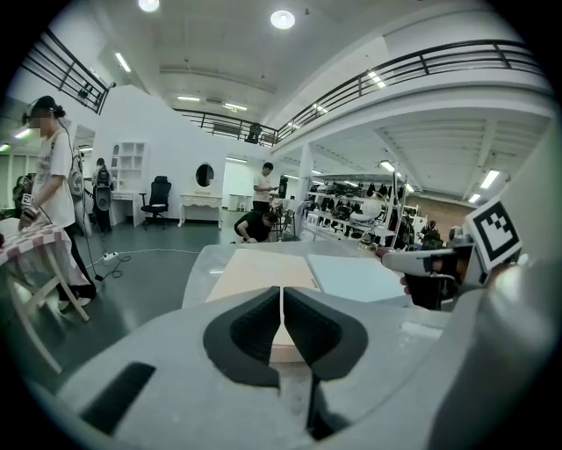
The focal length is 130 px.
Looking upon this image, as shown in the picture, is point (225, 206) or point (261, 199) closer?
point (261, 199)

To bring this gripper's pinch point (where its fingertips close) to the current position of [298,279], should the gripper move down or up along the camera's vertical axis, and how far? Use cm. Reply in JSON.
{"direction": "down", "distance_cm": 10.0}

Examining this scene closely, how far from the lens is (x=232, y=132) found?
14.526 feet

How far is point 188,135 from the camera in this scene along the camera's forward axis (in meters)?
2.487

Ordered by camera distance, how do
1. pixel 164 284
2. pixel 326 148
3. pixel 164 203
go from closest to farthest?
1. pixel 164 284
2. pixel 164 203
3. pixel 326 148

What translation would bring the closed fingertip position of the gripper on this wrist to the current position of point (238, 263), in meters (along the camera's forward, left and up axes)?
(0.252, 0.130, -0.070)

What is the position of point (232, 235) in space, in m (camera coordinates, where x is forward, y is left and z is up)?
(2.742, 1.042, -0.318)

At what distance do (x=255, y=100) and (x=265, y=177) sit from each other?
6.138 metres

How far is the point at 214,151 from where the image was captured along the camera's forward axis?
9.581 ft

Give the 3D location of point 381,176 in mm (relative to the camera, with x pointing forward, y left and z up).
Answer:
(1642, -1495, 656)

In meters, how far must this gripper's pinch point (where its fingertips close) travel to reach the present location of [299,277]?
0.248

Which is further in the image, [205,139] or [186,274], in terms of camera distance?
[205,139]

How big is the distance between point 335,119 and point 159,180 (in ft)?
12.993

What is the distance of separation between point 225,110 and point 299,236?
26.353ft

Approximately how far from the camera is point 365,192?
2.237 metres

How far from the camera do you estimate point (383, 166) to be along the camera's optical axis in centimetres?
278.8

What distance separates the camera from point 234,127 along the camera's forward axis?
424.5cm

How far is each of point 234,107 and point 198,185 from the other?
5996 mm

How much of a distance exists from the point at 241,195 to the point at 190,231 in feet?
11.333

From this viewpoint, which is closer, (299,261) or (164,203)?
(299,261)

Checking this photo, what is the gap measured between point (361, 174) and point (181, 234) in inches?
134.32

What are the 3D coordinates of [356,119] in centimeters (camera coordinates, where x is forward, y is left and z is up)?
(168.6, -124.4, 164.3)

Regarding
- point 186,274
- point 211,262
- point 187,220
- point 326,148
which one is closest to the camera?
point 211,262

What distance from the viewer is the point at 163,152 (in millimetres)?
2301

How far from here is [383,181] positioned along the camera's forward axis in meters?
1.889

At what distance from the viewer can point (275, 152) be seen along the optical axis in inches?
181.86

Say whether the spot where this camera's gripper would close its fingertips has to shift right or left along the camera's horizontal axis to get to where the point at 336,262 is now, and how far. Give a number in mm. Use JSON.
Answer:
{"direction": "right", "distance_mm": 195}
